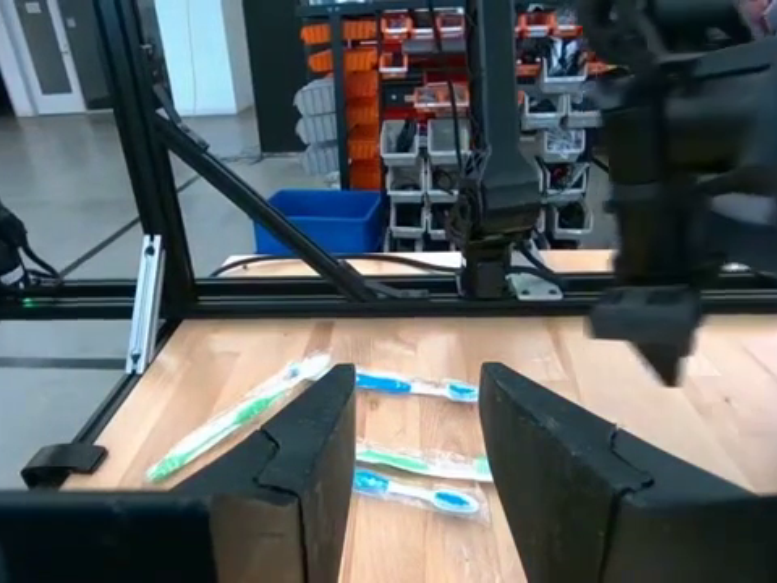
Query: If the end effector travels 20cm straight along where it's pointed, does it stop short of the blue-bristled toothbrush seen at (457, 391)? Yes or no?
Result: yes
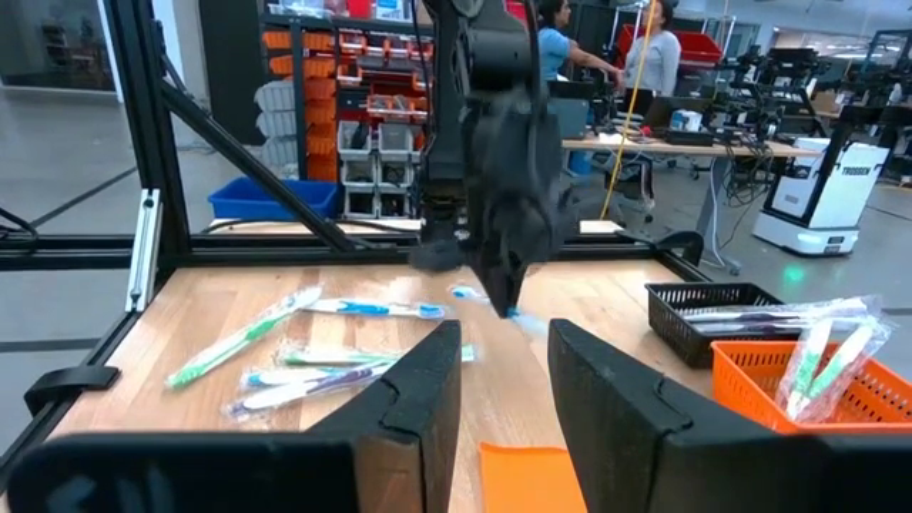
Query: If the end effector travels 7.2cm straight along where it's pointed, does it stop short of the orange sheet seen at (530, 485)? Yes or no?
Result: yes
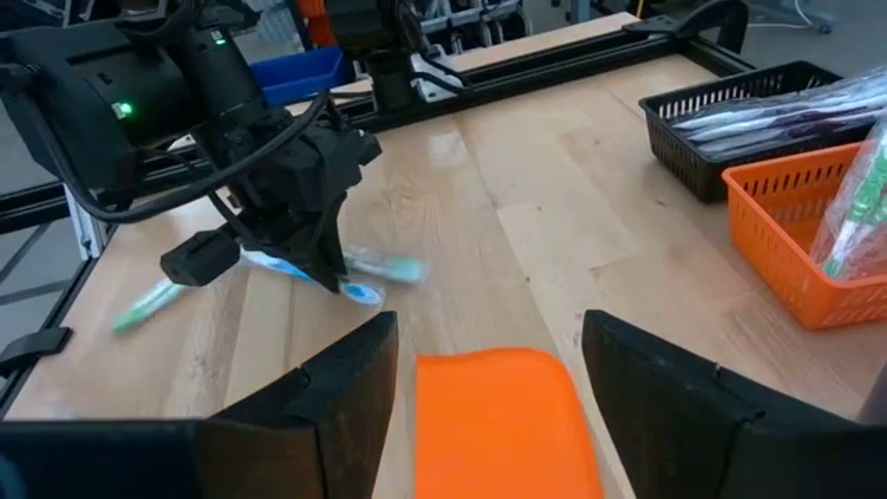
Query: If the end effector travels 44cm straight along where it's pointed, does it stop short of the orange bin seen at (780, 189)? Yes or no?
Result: no
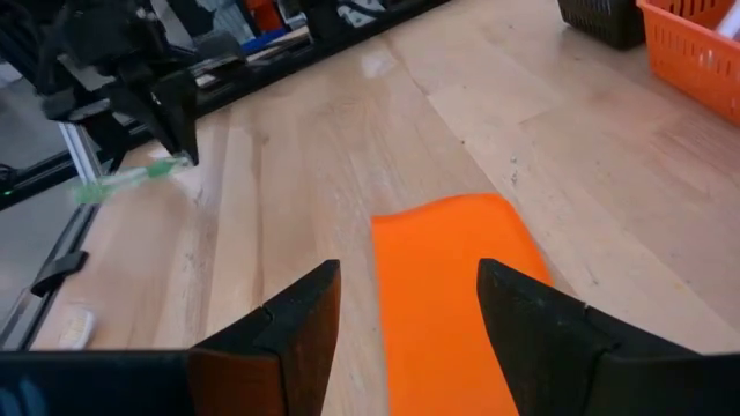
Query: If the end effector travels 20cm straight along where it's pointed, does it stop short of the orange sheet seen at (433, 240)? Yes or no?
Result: no
